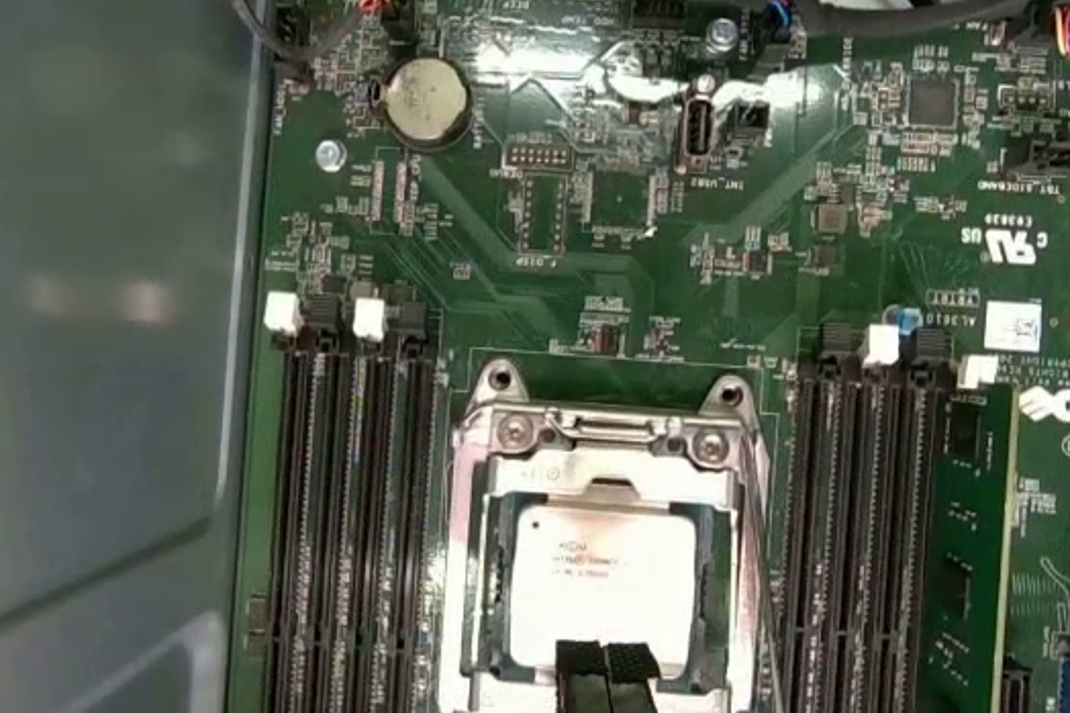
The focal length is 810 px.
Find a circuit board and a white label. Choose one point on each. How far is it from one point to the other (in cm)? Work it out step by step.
Circuit board: pixel (948, 193), depth ≈ 19.5 cm
White label: pixel (1013, 325), depth ≈ 19.3 cm
Gap across the image ≈ 3.6 cm
Depth gap = 19.5 - 19.3 = 0.2 cm
Total distance = sqrt(gap across the image^2 + depth gap^2) = sqrt(3.6^2 + 0.2^2) = 3.6 cm
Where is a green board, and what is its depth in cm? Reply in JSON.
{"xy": [631, 274], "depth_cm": 19.8}
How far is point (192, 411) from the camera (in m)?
0.180
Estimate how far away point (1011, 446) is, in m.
0.160
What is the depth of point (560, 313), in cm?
19.8
